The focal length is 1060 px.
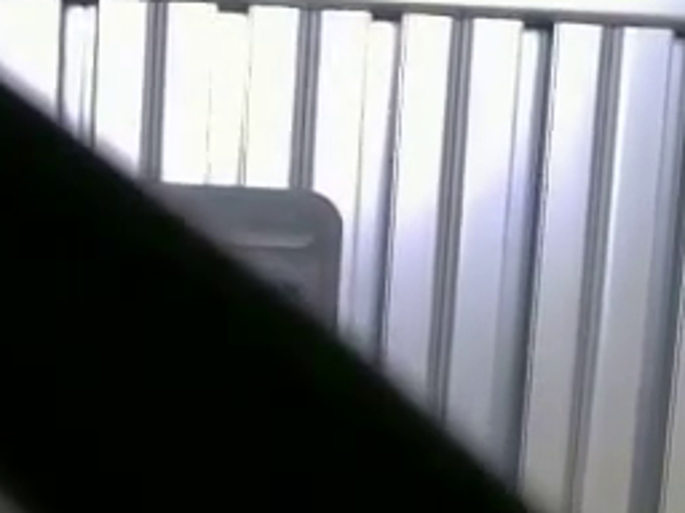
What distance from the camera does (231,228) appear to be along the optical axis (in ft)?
0.879

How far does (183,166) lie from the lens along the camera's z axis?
0.896 ft

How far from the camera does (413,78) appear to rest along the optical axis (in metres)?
0.280

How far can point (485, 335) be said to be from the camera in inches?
11.39

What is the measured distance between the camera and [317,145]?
10.93 inches

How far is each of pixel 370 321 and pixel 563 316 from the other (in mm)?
52

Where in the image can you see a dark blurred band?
(38, 324)

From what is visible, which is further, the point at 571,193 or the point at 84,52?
the point at 571,193

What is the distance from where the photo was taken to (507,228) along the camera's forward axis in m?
0.288

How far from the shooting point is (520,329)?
0.291 metres

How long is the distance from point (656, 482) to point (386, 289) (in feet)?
0.304

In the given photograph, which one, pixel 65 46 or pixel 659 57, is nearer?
pixel 65 46

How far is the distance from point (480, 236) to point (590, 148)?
37mm

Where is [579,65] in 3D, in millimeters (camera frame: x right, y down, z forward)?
(62, -51, 285)

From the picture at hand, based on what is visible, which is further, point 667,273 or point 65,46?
point 667,273

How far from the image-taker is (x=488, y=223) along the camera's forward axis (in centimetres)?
28.6

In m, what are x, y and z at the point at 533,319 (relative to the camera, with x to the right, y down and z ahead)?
(0.051, 0.017, 0.291)

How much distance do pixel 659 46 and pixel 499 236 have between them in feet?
0.216
